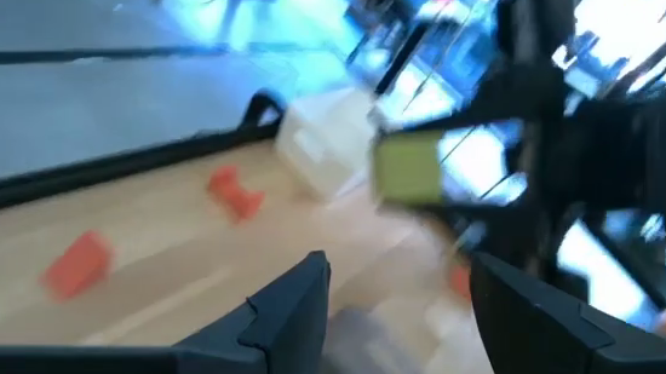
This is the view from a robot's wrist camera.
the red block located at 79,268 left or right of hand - Left.
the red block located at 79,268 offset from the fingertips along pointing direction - 8.2 inches.
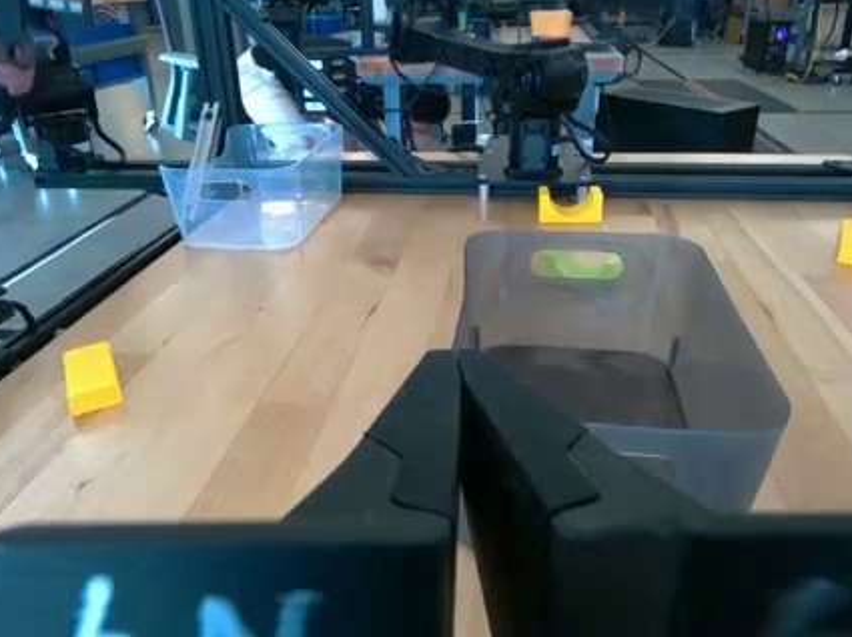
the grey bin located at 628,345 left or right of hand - Right.
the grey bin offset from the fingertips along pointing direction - 11.3 inches.
